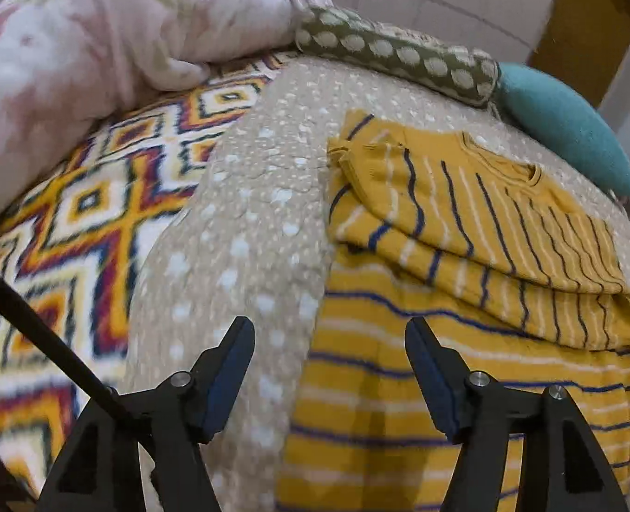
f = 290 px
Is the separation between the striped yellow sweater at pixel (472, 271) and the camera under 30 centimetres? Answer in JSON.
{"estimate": true}

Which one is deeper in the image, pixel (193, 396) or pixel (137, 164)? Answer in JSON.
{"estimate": "pixel (137, 164)"}

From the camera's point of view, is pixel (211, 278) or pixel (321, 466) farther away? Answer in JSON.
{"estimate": "pixel (211, 278)"}

